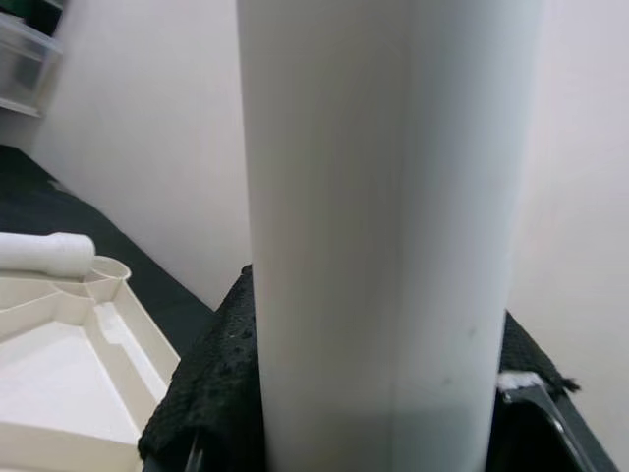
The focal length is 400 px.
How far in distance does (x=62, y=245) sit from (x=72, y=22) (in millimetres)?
616

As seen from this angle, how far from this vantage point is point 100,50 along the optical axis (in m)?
0.812

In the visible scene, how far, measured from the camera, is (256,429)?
0.060m

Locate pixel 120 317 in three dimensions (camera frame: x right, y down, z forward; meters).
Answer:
(-0.225, 0.095, 0.476)

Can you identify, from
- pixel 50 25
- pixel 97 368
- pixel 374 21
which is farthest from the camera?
pixel 50 25

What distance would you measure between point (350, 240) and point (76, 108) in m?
0.955

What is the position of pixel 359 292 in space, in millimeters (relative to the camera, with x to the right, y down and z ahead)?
(6, 8, 56)

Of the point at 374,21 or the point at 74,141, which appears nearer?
the point at 374,21

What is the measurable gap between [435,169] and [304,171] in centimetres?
1.7

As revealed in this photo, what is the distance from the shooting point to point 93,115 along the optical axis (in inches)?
32.40

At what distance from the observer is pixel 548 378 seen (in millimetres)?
64

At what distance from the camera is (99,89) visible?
2.679ft

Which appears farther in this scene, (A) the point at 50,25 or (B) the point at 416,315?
(A) the point at 50,25

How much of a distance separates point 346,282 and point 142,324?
467 mm

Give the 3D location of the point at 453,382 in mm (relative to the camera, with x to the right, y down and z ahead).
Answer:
(20, 21, 58)

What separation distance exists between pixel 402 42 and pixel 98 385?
42.7 cm

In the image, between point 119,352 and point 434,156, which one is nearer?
point 434,156

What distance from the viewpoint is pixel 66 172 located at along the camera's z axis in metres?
0.847

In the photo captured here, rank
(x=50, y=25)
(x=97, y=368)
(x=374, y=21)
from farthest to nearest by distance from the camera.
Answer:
(x=50, y=25) > (x=97, y=368) > (x=374, y=21)

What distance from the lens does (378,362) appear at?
5.7 centimetres

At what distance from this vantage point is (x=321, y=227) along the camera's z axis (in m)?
0.056

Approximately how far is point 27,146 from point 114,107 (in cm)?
23.4

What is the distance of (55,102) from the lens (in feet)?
2.780
